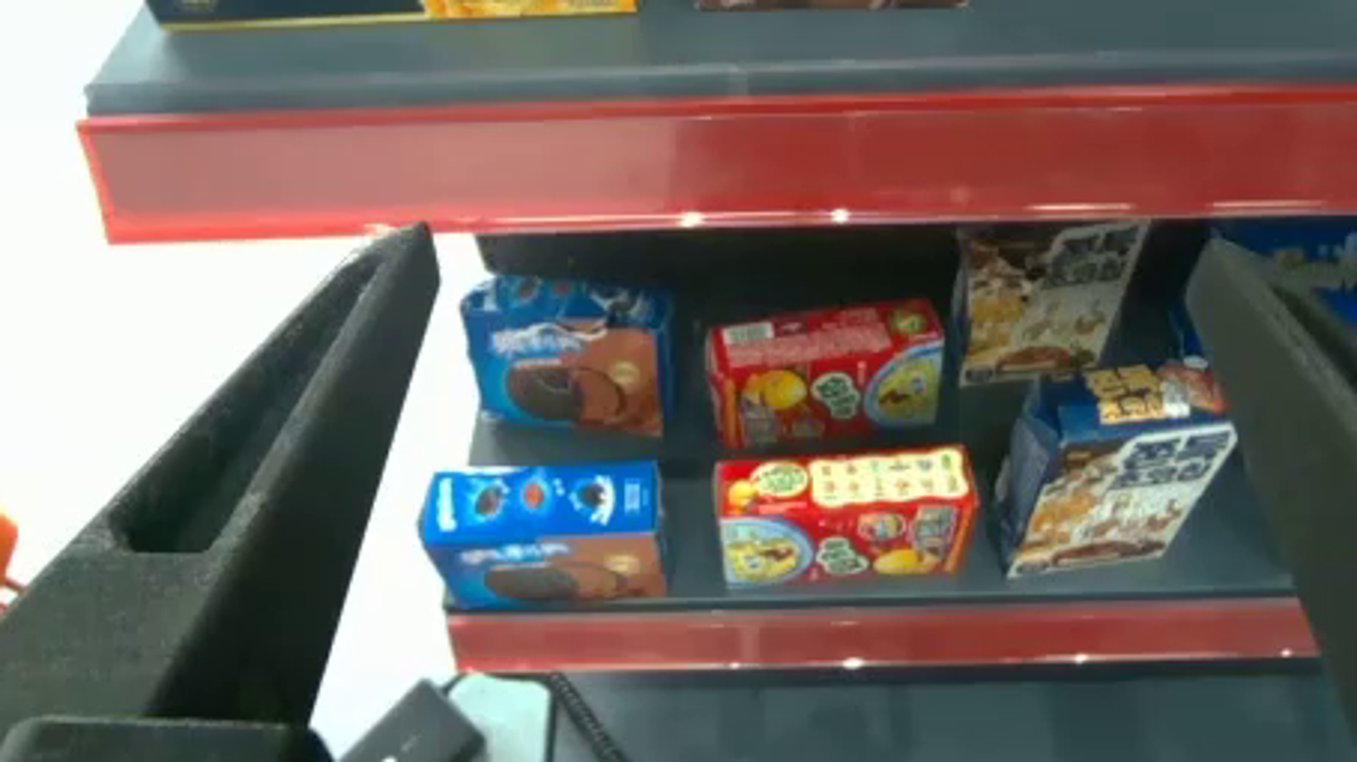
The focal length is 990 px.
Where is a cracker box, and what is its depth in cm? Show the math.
Position in the image: (832, 518)
Opposite edges: (721, 525), (974, 508)
Span in pixels = √((974 - 721)² + (525 - 508)²) = 254 px
Actual span ≈ 13.8 cm
Depth = focal length · actual span / span in pixels = 990 · 13.8 / 254 = 53.8 cm
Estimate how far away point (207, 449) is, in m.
0.090
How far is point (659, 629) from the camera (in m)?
0.583
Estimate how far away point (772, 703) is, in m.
0.911
